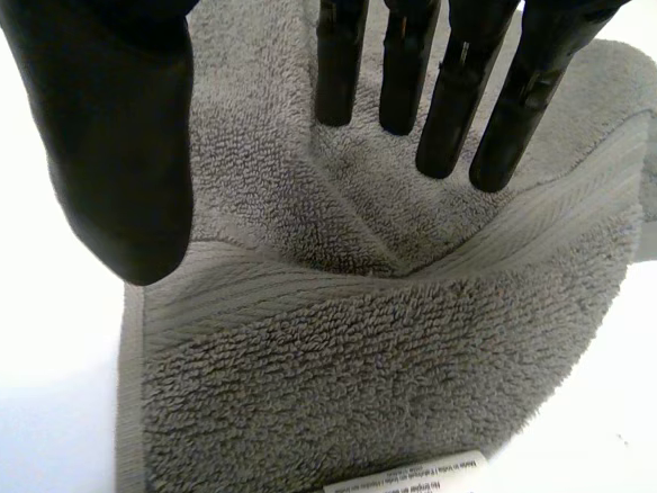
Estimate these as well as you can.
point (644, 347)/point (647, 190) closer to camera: Point (644, 347).
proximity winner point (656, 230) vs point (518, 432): Point (518, 432).
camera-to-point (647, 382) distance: 7.0 inches.
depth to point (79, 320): 6.7 inches.
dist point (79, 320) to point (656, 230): 11.1 inches.
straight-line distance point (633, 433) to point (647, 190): 6.0 inches.
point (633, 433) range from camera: 6.5 inches.
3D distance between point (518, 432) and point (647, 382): 2.6 inches.
